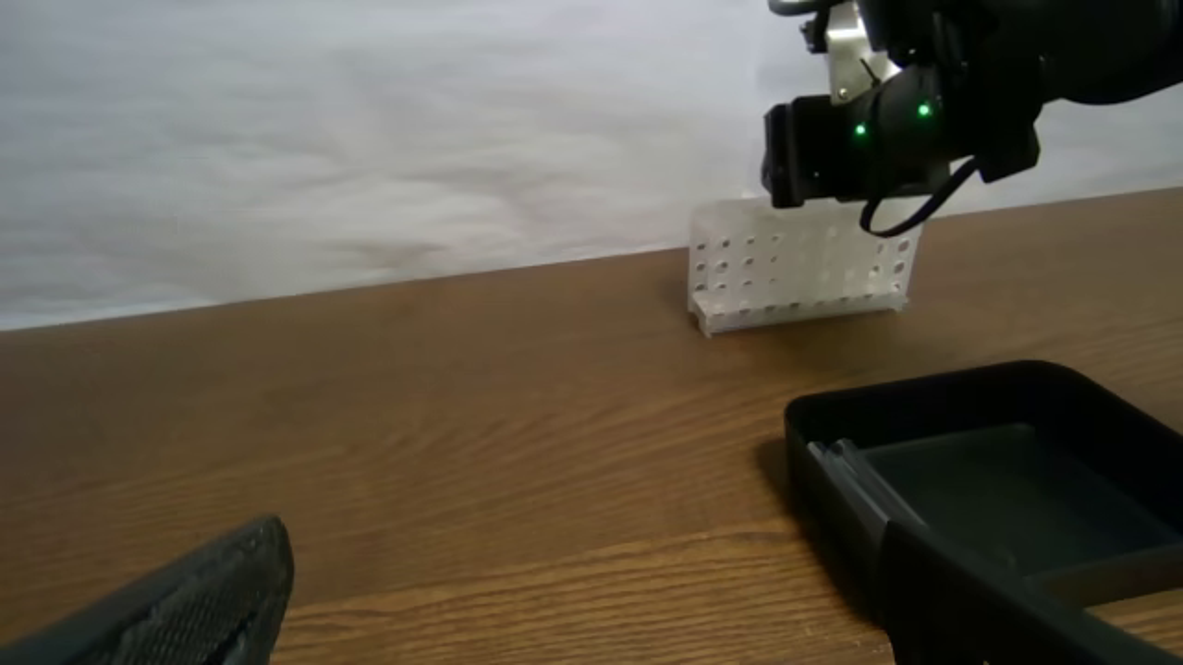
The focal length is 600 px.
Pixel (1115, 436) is 26 millimetres above the work surface.
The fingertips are 173 millimetres off the work surface.
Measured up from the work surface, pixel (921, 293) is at 0 millimetres.
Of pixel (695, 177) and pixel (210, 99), pixel (695, 177) is lower.
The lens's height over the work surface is 253 millimetres.
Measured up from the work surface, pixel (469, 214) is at 62 millimetres.
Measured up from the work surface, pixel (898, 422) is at 18 millimetres.
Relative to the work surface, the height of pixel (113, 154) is 152 millimetres.
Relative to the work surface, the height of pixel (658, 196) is 60 millimetres.
